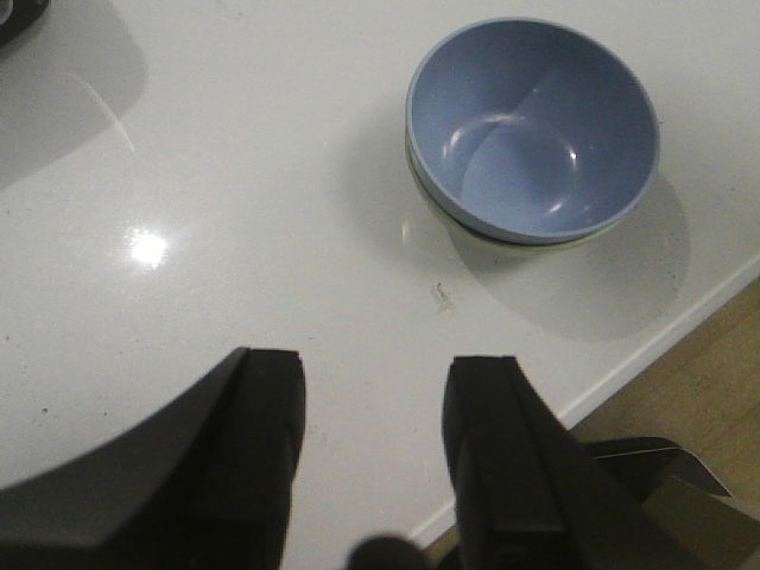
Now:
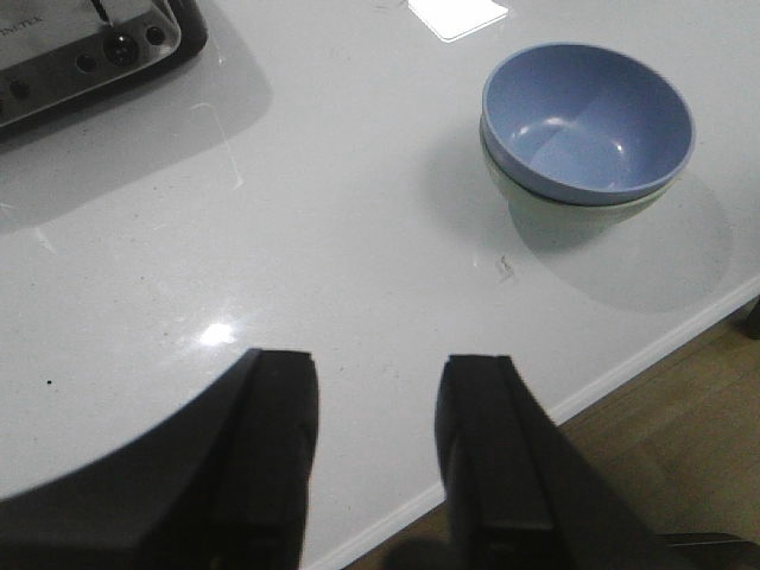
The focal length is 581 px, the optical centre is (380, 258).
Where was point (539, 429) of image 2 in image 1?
on the gripper
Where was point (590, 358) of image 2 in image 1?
hidden
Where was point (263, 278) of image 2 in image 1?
[159, 325]
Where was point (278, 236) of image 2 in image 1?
[174, 267]
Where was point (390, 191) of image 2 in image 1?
[306, 201]
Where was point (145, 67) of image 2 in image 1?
out of view
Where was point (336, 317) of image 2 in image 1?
hidden
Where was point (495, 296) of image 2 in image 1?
[433, 333]
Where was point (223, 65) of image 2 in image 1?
[83, 24]
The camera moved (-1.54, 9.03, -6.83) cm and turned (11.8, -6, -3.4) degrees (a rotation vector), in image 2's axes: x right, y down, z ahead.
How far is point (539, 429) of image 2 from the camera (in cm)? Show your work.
Same point in image 1: it moves with the camera, so can't triangulate
Depth by eye ≈ 9.2 cm
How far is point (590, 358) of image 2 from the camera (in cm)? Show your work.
Same point in image 1: hidden, so can't triangulate
Depth by eye ≈ 36.2 cm
